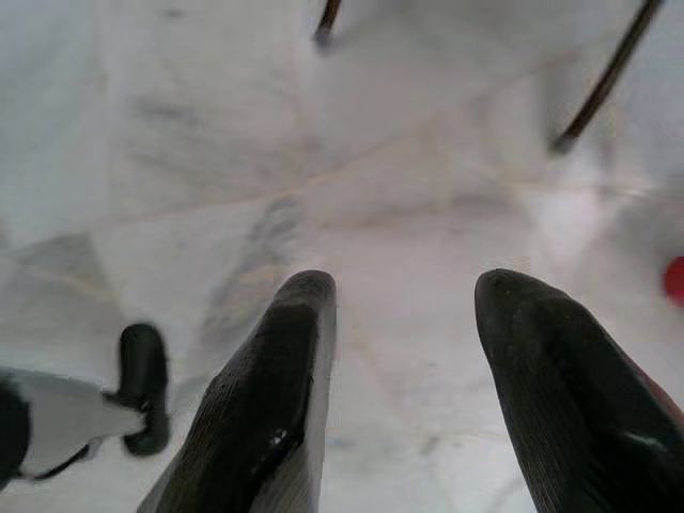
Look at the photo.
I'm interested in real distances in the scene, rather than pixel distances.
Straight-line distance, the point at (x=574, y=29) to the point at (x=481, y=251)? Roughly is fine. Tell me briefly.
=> Best guess: 45 centimeters.
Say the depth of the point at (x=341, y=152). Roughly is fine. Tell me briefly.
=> Looks like 70 centimeters.
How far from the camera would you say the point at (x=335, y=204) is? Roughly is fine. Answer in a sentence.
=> I'd say 69 centimeters.
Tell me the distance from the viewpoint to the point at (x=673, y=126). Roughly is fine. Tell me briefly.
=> Estimated at 69 centimeters.
